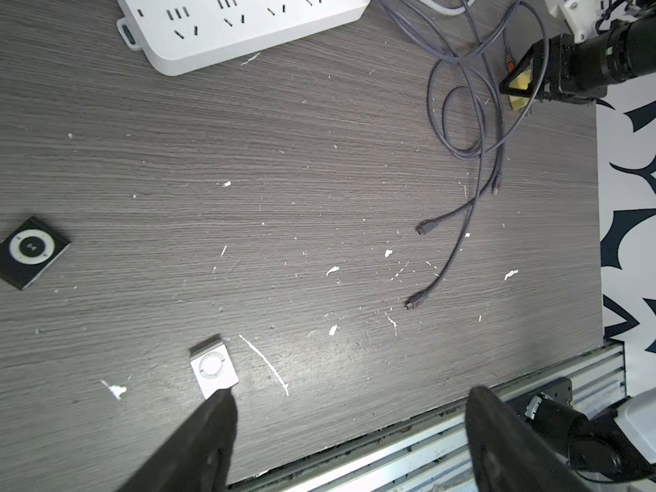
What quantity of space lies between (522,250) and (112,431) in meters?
0.544

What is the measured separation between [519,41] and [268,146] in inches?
18.21

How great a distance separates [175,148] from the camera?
27.4cm

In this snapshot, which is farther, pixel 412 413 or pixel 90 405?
pixel 412 413

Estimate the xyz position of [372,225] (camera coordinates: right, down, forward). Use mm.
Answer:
(53, -23, 364)

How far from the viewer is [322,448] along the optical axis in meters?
0.341

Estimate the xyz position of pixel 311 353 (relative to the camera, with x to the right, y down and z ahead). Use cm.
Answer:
(-1.6, 10.3, 33.3)

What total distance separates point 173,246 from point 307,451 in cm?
23.3

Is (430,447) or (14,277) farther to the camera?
(430,447)

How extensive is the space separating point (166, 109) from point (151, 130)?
0.021 metres

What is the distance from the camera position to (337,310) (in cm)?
34.6

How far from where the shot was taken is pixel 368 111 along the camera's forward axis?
0.357 m

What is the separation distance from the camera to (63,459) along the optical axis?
0.251 m

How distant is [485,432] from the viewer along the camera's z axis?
0.077 metres

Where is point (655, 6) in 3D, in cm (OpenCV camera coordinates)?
(33.3, -22.8, 28.8)

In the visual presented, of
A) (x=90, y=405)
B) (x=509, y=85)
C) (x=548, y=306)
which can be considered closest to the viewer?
(x=90, y=405)

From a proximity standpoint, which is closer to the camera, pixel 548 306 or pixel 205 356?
pixel 205 356

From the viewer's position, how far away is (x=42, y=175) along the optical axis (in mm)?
238

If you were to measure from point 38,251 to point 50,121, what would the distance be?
0.089 m

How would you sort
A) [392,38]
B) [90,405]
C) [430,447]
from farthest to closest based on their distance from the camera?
1. [430,447]
2. [392,38]
3. [90,405]

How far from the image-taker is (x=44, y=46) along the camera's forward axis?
0.770ft

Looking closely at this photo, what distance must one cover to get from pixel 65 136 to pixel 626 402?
64.1 centimetres

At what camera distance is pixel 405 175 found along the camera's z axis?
0.384m
